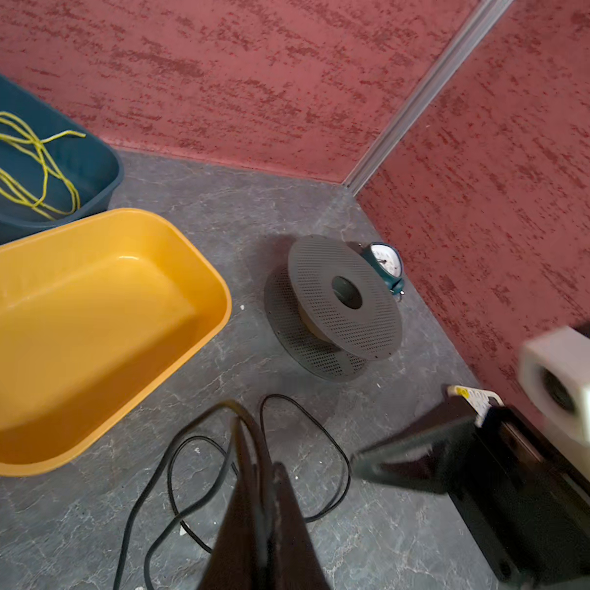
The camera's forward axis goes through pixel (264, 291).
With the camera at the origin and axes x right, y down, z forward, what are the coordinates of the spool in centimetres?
[9.1, 2.8, 42.6]
